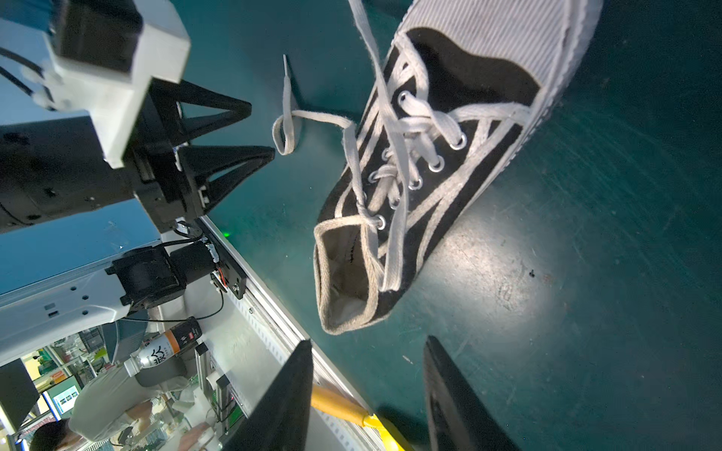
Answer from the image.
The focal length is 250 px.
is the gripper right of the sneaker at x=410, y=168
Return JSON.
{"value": false}
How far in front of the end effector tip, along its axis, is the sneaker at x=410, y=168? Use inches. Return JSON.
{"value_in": 2.8}
